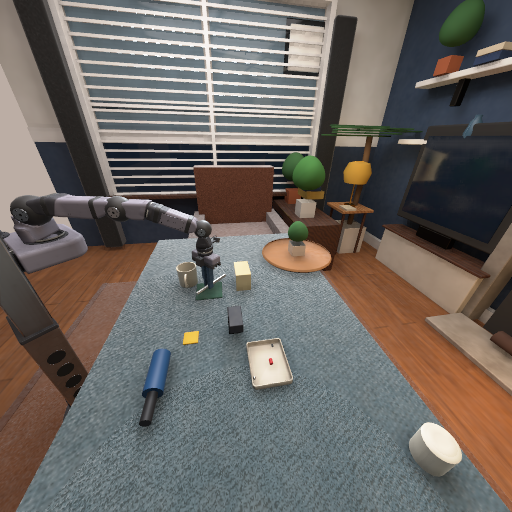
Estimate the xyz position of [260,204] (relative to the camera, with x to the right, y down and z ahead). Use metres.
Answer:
(0.053, -0.602, 2.449)

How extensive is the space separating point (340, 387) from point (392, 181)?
120.14 inches

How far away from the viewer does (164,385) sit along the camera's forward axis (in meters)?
0.582

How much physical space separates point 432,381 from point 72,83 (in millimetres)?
4030

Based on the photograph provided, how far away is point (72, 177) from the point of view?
2.595m

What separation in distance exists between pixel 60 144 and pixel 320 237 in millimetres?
3168

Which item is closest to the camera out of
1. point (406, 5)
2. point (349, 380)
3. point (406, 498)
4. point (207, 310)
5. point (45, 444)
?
point (406, 498)

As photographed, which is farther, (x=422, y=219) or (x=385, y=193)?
(x=385, y=193)

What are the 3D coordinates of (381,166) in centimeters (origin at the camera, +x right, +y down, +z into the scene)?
(179.0, -127.6, 298.7)

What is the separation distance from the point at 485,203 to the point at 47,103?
429.1cm

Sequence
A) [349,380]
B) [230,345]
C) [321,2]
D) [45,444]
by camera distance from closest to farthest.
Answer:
[349,380]
[230,345]
[45,444]
[321,2]

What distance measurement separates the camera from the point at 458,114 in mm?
2010

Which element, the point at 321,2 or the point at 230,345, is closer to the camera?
the point at 230,345

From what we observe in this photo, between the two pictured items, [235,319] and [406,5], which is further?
[406,5]

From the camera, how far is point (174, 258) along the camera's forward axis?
1243 millimetres

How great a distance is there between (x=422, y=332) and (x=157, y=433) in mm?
2092

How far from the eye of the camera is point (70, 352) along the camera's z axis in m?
0.894

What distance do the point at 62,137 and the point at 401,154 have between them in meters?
4.055

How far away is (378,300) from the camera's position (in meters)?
2.122

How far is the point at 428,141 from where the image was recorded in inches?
82.65

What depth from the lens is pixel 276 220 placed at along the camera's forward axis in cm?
226.1

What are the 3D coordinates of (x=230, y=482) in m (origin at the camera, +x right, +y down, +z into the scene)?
(-0.054, 0.476, 0.440)

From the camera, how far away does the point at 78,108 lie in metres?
2.161
